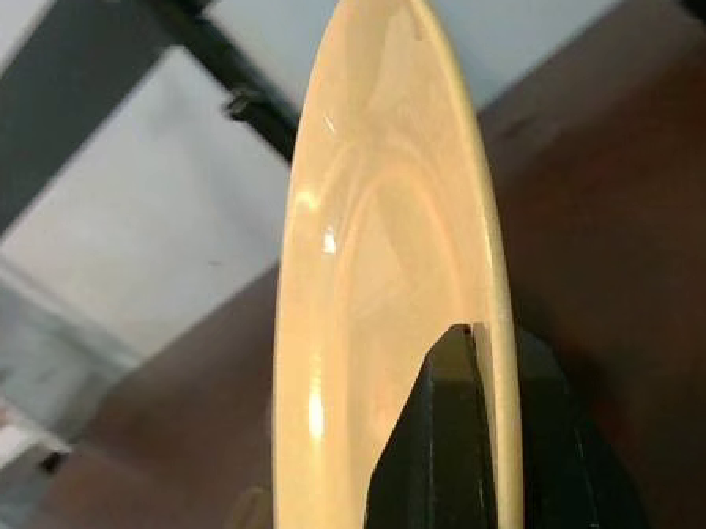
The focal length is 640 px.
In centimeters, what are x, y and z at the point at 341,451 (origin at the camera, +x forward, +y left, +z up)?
(21.7, 0.4, -6.3)

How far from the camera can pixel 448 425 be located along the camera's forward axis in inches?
3.03

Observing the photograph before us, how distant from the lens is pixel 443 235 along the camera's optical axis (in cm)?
14.6

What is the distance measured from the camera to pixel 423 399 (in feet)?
0.271

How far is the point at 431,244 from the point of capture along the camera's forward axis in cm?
15.4

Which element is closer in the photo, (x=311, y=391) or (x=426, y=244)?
(x=426, y=244)

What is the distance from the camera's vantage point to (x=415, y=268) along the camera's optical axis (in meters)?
0.165

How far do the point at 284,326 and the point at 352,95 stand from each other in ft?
0.306

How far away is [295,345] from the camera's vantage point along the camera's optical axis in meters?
0.237

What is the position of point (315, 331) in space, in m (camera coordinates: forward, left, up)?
(0.232, 0.013, -0.024)

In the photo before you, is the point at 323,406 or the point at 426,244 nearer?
the point at 426,244

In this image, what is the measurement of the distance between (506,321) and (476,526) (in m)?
0.022

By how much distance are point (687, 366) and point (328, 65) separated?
198 mm

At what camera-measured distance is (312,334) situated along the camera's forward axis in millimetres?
233

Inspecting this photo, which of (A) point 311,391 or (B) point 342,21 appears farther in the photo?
(A) point 311,391

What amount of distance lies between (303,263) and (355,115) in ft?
0.208

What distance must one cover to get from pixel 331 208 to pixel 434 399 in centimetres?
14.3

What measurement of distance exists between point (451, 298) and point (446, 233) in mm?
15

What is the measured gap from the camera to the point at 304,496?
0.224m

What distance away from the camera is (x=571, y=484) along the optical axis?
0.069 m

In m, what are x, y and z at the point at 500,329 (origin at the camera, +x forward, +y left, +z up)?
(0.072, -0.017, -0.007)
